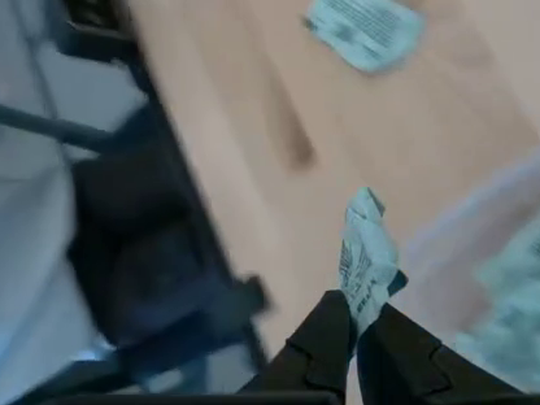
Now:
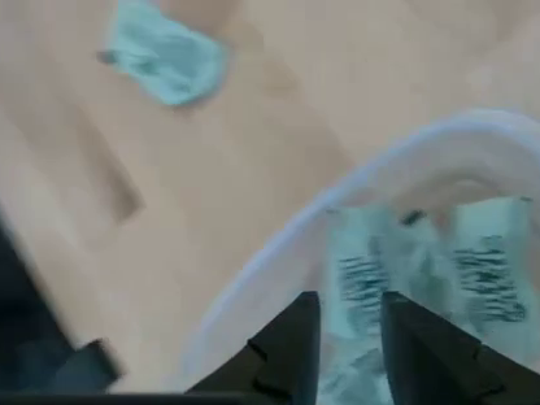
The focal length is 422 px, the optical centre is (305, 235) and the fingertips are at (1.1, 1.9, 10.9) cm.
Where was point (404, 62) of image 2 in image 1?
out of view
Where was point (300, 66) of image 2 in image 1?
[498, 40]
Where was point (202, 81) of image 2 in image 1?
[394, 50]
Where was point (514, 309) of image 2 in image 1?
out of view
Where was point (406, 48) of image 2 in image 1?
out of view
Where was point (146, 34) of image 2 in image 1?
[346, 3]
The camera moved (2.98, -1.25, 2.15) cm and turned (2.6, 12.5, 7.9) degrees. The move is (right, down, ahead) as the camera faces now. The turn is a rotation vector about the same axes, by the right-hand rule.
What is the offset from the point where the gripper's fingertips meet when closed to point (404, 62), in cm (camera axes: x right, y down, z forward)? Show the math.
In image 1: out of view, so can't triangulate
Depth: about 14.3 cm
Right of the camera = (x - centre x) * depth / focal length = (404 - 305) * 14.3 / 422 = 3.4 cm
Down from the camera = (y - centre y) * depth / focal length = (62 - 235) * 14.3 / 422 = -5.9 cm
Offset = (right, down, depth) - fingertips = (3.4, -5.9, 14.3) - (1.1, 1.9, 10.9) = (2.3, -7.8, 3.4) cm
Would the fingertips close on that exact spot? no
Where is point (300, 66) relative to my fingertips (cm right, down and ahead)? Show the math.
In image 1: (498, 40)
Lens distortion: small
Without the rotation = (498, 40) rotated by (-2.6, -12.5, -7.9) degrees = (369, 58)
Shift in x = 369 - 300 = 69 px
Pixels from centre = 369 - 305 = 64 px
Depth = (focal length * move right - pixels from centre * move ahead) / shift = (422 * 2.98 - 64 * 2.15) / 69 = (1257.56 - 137.6) / 69 = 1119.96 / 69 = 16.2 cm
Right of the camera = (x - centre x) * depth / focal length = (300 - 305) * 16.2 / 422 = -0.2 cm
Down from the camera = (y - centre y) * depth / focal length = (66 - 235) * 16.2 / 422 = -6.5 cm
Offset = (right, down, depth) - fingertips = (-0.2, -6.5, 16.2) - (1.1, 1.9, 10.9) = (-1.3, -8.4, 5.3) cm
Would the fingertips close on that exact spot? no
